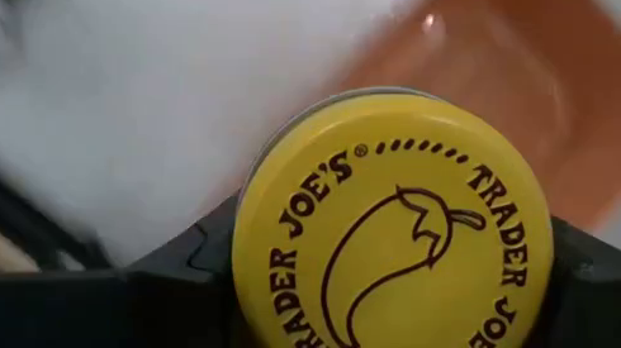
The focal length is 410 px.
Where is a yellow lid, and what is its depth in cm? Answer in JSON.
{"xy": [393, 253], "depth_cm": 6.5}
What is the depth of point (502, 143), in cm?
6.6
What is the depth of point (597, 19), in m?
0.274
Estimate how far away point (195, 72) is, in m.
0.305
